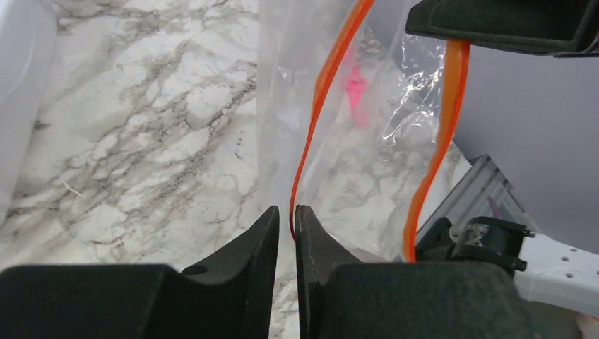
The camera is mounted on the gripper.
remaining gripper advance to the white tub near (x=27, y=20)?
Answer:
0.16 meters
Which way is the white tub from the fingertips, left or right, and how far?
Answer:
0.20 meters left
